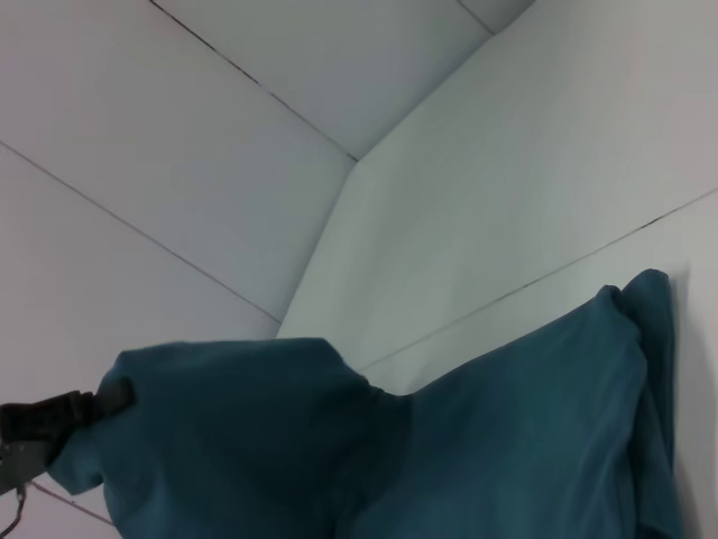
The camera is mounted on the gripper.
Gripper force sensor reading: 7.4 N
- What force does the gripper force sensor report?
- The gripper force sensor reports a force of 7.4 N.
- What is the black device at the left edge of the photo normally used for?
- It appears to be part of a gripper, which is normally used for grasping and holding objects.
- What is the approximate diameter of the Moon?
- About 3,475 kilometres.
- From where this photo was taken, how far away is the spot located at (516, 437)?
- 0.439 meters
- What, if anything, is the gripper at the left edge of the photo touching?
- The gripper is touching a piece of fabric.
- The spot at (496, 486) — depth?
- 0.423 meters
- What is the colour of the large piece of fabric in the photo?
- The fabric is dark teal blue.
